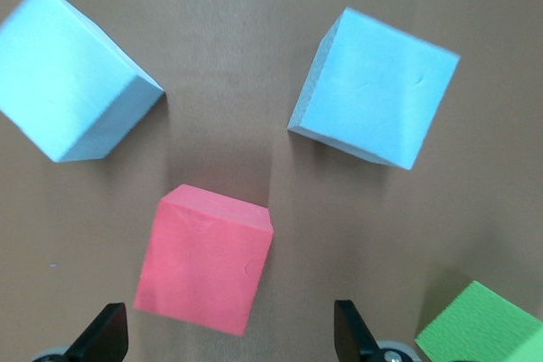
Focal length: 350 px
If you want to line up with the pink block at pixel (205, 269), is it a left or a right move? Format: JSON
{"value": "left"}
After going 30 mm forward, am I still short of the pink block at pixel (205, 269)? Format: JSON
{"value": false}
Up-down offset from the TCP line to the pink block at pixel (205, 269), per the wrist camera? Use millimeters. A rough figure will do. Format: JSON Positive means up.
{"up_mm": 12}
